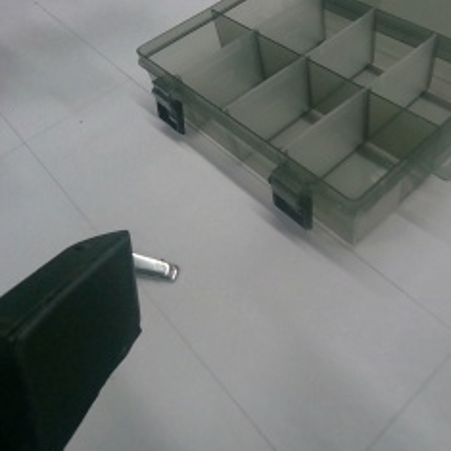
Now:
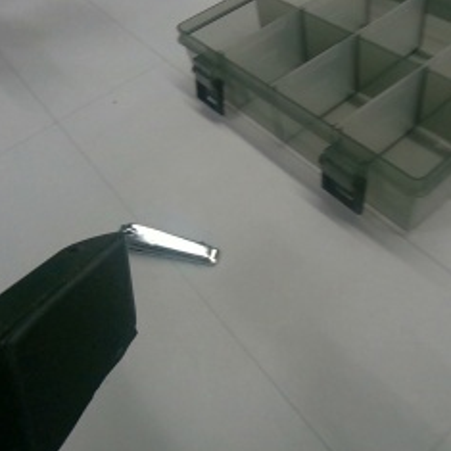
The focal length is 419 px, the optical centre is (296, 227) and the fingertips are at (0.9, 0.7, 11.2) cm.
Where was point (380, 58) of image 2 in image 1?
[330, 78]
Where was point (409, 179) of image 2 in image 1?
[347, 200]
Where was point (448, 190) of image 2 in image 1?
[390, 205]
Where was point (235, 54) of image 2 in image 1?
[191, 78]
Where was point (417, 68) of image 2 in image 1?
[359, 90]
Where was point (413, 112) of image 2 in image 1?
[361, 129]
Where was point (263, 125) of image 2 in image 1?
[222, 144]
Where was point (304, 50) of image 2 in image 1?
[261, 69]
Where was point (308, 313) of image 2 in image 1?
[260, 325]
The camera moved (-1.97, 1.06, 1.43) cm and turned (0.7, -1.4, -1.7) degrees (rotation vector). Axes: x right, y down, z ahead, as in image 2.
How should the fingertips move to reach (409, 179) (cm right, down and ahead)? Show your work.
In image 1: (347, 200)
Lens distortion: small
With the camera's turn undone = (347, 200) rotated by (-0.7, 1.4, 1.7) degrees = (358, 207)
Parallax in x = 358 − 409 = -51 px
Pixels from centre = 358 − 296 = 62 px
Depth = (focal length × move right − pixels from centre × move ahead) ÷ parallax = (419 × (-1.97) − 62 × 1.43) ÷ (-51) = (-825.43 − 88.66) ÷ (-51) = -914.09 ÷ (-51) = 17.9 cm
Right of the camera = (x − centre x) × depth ÷ focal length = (409 − 296) × 17.9 ÷ 419 = 4.8 cm
Down from the camera = (y − centre y) × depth ÷ focal length = (179 − 227) × 17.9 ÷ 419 = -2.1 cm
Offset = (right, down, depth) − fingertips = (4.8, -2.1, 17.9) − (0.9, 0.7, 11.2) = (3.9, -2.8, 6.7) cm
Between the fingers? no
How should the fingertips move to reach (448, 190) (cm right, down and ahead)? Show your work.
In image 1: (390, 205)
Lens distortion: small
With the camera's turn undone = (390, 205) rotated by (-0.7, 1.4, 1.7) degrees = (401, 213)
Parallax in x = 401 − 448 = -47 px
Pixels from centre = 401 − 296 = 105 px
Depth = (focal length × move right − pixels from centre × move ahead) ÷ parallax = (419 × (-1.97) − 105 × 1.43) ÷ (-47) = (-825.43 − 150.15) ÷ (-47) = -975.58 ÷ (-47) = 20.8 cm
Right of the camera = (x − centre x) × depth ÷ focal length = (448 − 296) × 20.8 ÷ 419 = 7.5 cm
Down from the camera = (y − centre y) × depth ÷ focal length = (190 − 227) × 20.8 ÷ 419 = -1.8 cm
Offset = (right, down, depth) − fingertips = (7.5, -1.8, 20.8) − (0.9, 0.7, 11.2) = (6.6, -2.5, 9.6) cm
Between the fingers? no
